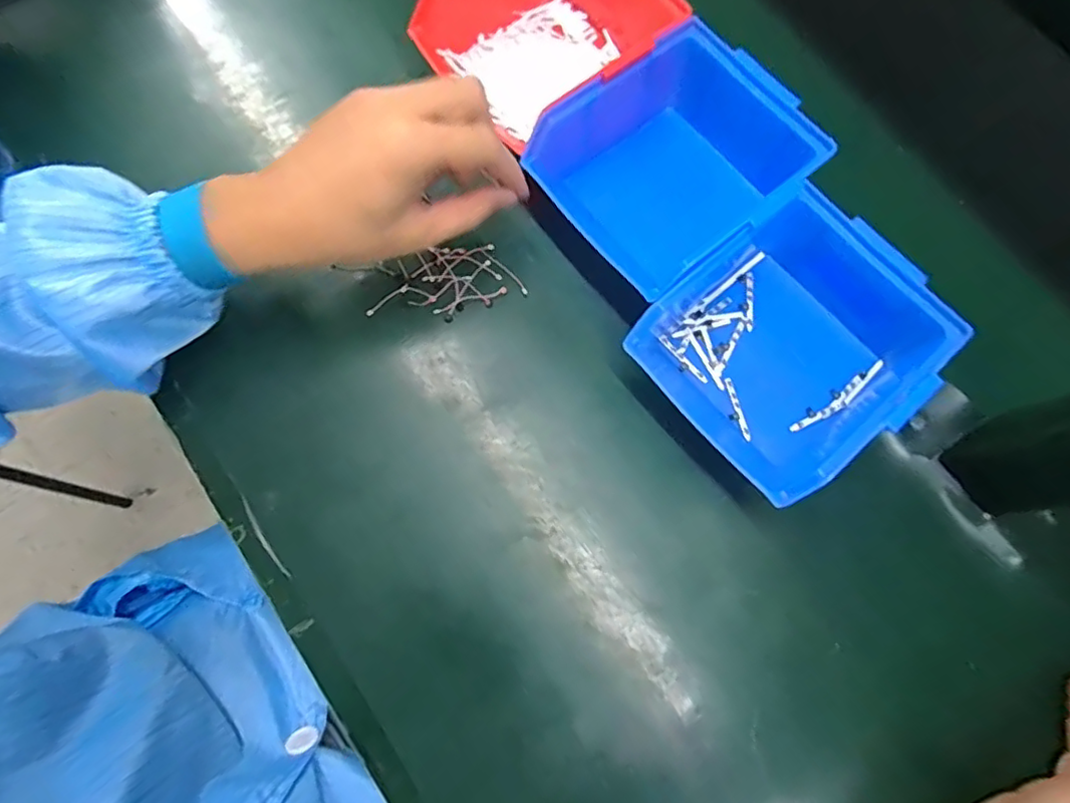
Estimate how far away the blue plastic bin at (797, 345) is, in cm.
33.5
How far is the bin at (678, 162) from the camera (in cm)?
35.9
